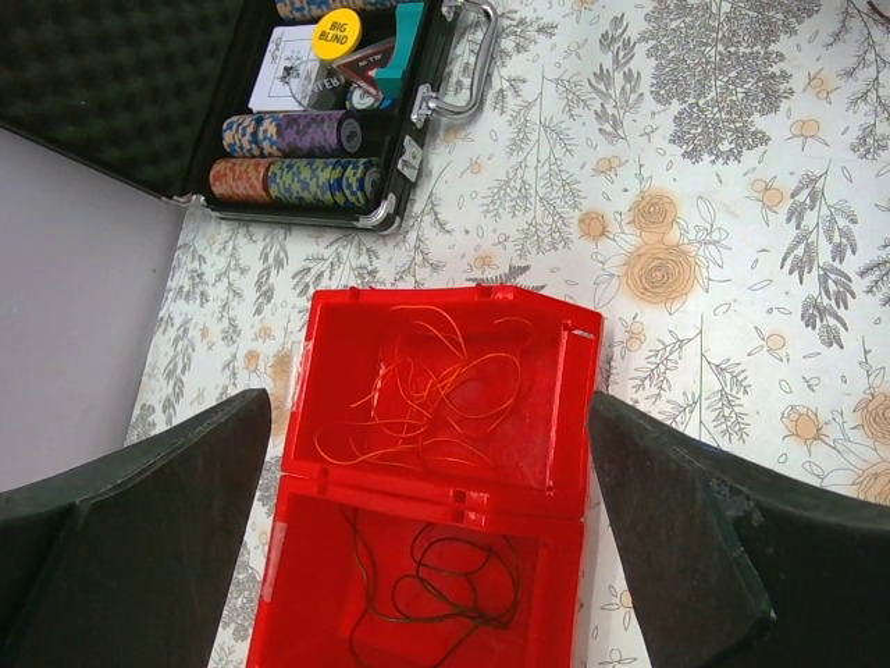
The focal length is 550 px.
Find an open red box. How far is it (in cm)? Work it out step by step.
Pixel: (313, 404)
Edges: (281, 468), (586, 494)
Size in the image = √((586 - 281)² + (494 - 468)²) = 306 px
True size ≈ 18.2 cm
Distance = focal length × true size / size in the image = 550 × 18.2 / 306 = 32.7 cm
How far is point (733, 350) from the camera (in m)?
0.32
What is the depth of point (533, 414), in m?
0.36
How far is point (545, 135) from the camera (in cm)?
40.2
